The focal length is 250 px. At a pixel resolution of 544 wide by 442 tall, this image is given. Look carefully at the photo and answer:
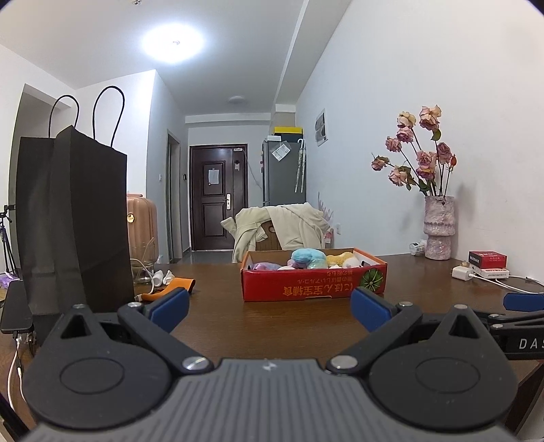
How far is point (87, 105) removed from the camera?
2460 mm

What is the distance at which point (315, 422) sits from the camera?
3.9cm

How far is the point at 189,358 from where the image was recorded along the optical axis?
60 mm

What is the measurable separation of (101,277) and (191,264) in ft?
1.736

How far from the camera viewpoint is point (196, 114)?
4428 millimetres

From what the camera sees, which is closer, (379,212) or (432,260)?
(432,260)

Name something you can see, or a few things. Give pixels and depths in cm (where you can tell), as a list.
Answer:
- cream jacket [279, 226]: 141.4 cm
- dark phone [15, 311]

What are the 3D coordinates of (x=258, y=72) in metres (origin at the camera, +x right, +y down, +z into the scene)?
(-0.169, -2.064, 2.954)

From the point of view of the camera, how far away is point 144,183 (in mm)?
2682

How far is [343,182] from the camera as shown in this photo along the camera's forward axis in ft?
6.644

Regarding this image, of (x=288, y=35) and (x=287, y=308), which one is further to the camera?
(x=288, y=35)

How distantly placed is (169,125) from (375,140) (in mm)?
3203

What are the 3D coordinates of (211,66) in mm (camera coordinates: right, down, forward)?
(-764, -2041, 2690)

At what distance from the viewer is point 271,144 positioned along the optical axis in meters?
3.248

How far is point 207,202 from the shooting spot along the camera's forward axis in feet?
16.154

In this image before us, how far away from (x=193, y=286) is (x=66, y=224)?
40.7 centimetres

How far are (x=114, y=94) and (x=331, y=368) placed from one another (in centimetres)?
364.9

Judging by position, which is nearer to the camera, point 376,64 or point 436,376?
point 436,376
